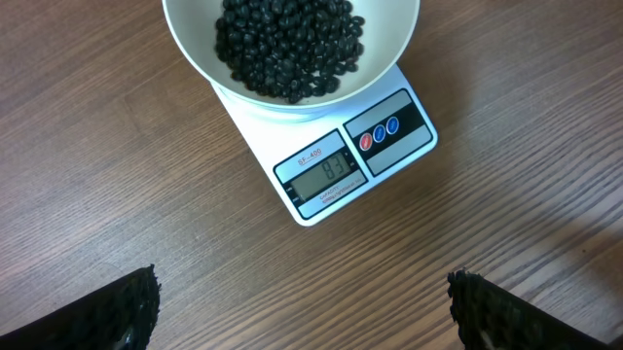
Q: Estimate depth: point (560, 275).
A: It's roughly 12.0 in from the lens.
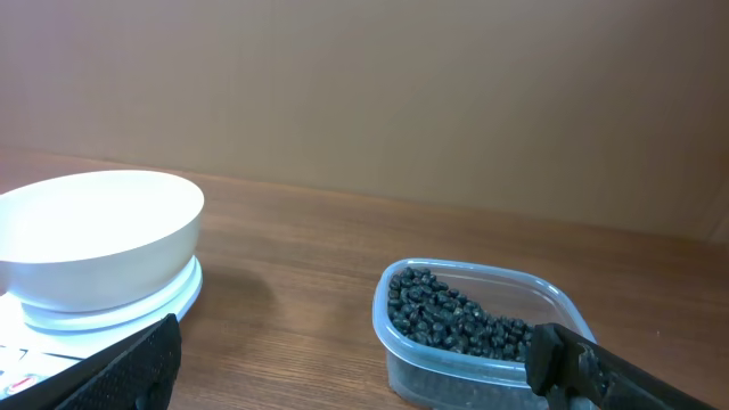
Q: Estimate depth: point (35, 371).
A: It's roughly 10.1 in from the lens.
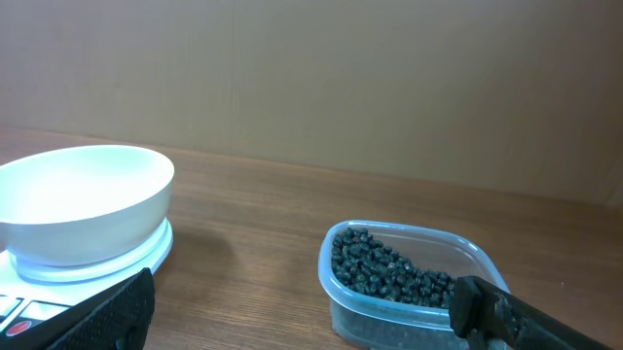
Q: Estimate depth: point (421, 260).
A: It's roughly 13.2 in from the lens.
